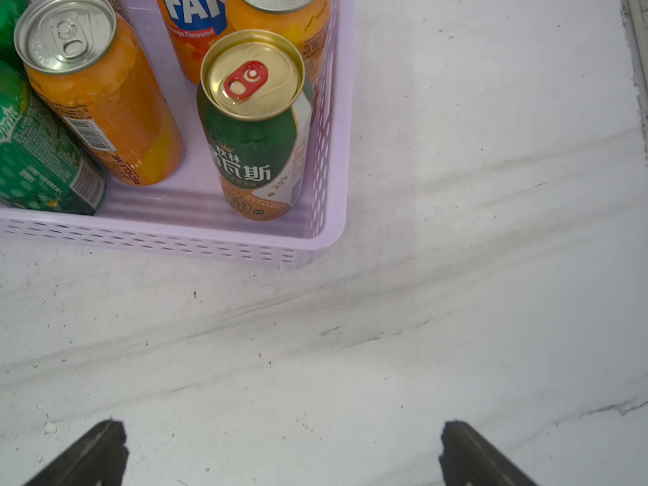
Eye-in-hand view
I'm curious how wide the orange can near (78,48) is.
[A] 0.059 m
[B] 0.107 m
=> [A] 0.059 m
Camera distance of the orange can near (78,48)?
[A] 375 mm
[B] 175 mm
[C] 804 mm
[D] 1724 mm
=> [B] 175 mm
